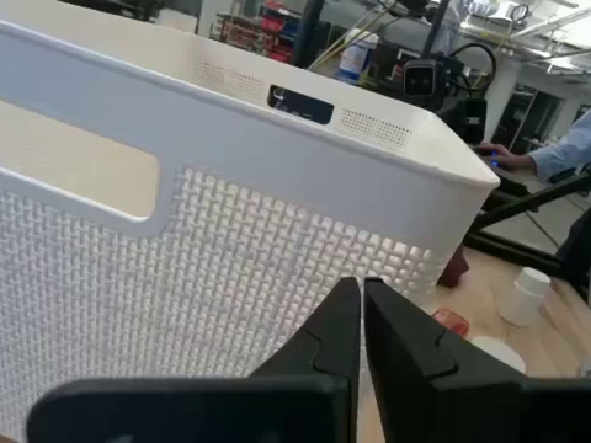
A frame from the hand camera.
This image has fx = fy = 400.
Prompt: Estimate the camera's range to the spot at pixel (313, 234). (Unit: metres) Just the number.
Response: 0.126

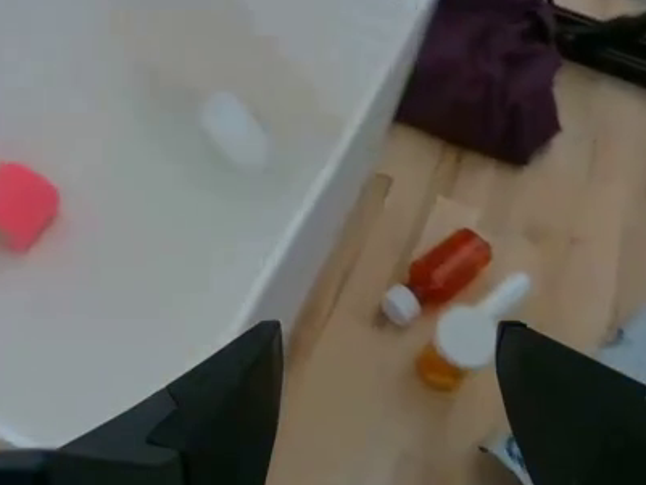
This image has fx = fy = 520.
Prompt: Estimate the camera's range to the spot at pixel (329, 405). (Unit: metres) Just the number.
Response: 0.415

